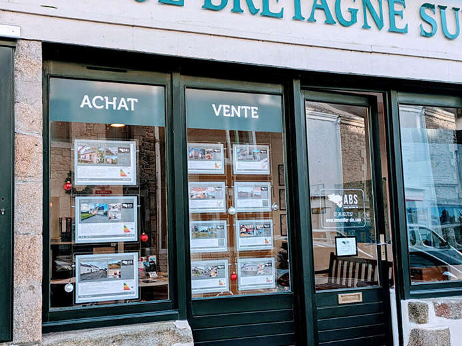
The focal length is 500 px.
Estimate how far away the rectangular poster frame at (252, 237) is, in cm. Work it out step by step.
Opposite edges: (235, 235), (273, 235)
Physical size ≈ 31.8 cm
Size in the image = 273 − 235 = 38 px
Depth = focal length × physical size ÷ size in the image = 500 × 31.8 ÷ 38 = 418.4 cm
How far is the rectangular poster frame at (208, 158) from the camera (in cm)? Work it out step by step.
Opposite edges: (187, 158), (224, 158)
Physical size ≈ 30.8 cm
Size in the image = 224 − 187 = 37 px
Depth = focal length × physical size ÷ size in the image = 500 × 30.8 ÷ 37 = 416.2 cm
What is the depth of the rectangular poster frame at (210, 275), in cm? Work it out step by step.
Opposite edges: (191, 277), (228, 277)
Physical size ≈ 30.3 cm
Size in the image = 228 − 191 = 37 px
Depth = focal length × physical size ÷ size in the image = 500 × 30.3 ÷ 37 = 409.5 cm
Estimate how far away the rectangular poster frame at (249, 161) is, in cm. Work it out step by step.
Opposite edges: (232, 159), (270, 159)
Physical size ≈ 31.8 cm
Size in the image = 270 − 232 = 38 px
Depth = focal length × physical size ÷ size in the image = 500 × 31.8 ÷ 38 = 418.4 cm
